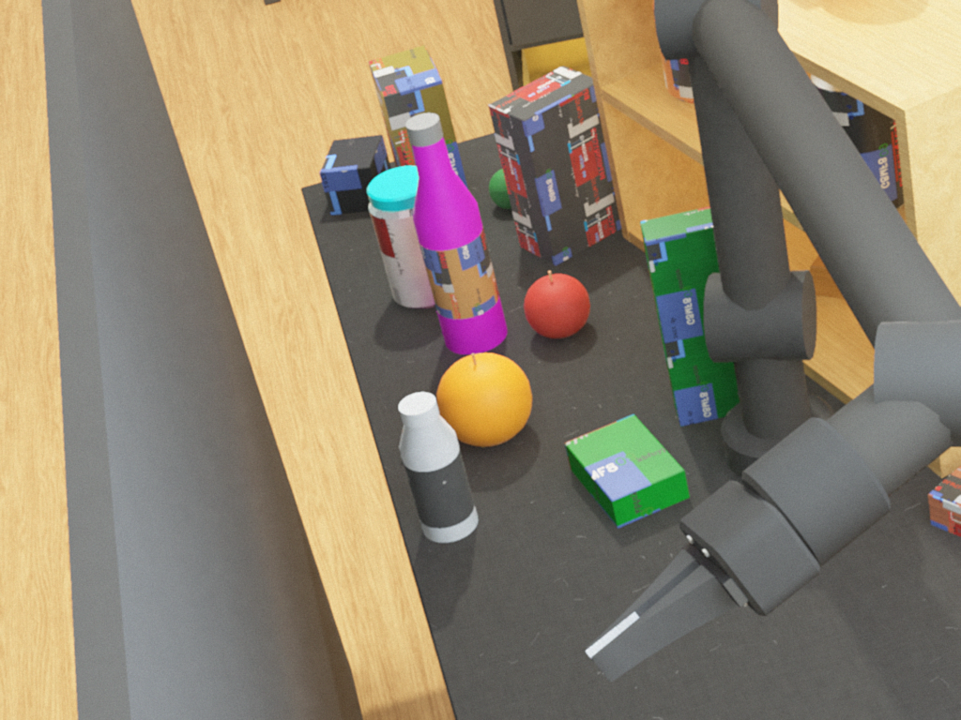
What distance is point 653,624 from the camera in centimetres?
108.1

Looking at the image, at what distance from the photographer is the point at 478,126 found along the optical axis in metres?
3.81

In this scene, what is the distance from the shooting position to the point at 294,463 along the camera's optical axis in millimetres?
3007

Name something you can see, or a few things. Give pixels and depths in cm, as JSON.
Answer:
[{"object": "box", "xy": [556, 165], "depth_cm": 191.1}]

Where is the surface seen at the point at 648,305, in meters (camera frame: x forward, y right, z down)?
(1.865, 0.158, -0.051)

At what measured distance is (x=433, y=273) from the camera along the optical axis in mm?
1819

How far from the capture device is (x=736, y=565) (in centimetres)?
105.5

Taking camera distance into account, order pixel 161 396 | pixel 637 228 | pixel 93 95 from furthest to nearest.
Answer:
pixel 637 228 > pixel 93 95 > pixel 161 396

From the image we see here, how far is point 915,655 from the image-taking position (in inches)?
55.76

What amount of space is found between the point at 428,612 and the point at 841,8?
570mm

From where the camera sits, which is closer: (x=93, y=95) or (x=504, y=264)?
(x=93, y=95)

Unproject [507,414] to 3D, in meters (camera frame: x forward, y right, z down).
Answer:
(1.690, 0.023, 0.047)

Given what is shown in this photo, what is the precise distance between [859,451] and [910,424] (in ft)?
0.10

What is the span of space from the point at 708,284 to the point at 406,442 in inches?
10.63

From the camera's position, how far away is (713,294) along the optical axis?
1.55 m

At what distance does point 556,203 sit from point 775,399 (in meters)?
0.43

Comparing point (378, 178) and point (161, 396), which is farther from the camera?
point (378, 178)

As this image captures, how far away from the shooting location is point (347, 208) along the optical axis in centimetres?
213.1
